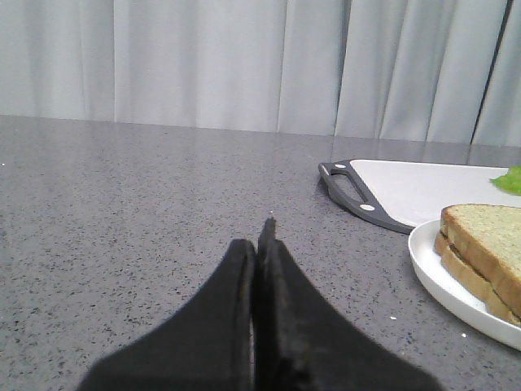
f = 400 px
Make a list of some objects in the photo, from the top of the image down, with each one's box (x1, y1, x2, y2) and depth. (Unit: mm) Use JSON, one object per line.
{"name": "white cutting board", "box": [350, 160, 521, 226], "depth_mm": 490}
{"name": "toasted sandwich", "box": [435, 204, 521, 327], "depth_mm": 291}
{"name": "white plate", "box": [409, 220, 521, 350], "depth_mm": 268}

